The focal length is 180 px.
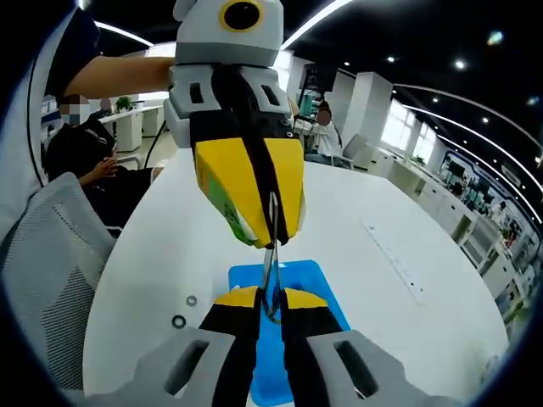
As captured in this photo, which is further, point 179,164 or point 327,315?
point 179,164

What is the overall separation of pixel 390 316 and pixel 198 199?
1.537ft

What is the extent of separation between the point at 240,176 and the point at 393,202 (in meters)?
0.810

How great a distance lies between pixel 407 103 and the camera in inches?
136.49

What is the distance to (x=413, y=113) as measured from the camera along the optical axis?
370.0cm

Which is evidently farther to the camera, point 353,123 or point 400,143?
point 400,143

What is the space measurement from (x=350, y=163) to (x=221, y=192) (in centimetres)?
229.9

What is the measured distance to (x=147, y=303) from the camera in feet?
0.561

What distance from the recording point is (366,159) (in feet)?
12.121

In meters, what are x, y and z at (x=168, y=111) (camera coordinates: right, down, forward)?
(-0.057, -0.052, 0.075)

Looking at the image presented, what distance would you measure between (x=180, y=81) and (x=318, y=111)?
1.955 metres

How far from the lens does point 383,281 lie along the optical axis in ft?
0.952

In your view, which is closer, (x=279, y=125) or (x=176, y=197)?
(x=279, y=125)

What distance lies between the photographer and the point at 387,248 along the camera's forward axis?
1.266 feet

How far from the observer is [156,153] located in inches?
95.46

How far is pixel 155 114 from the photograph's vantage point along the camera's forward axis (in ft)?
9.126

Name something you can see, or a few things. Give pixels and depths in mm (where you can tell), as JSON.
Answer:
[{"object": "container", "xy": [302, 280], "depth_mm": 251}, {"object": "mesh chair", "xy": [51, 280]}]

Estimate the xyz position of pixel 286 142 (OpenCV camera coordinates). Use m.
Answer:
(0.007, -0.032, 0.085)
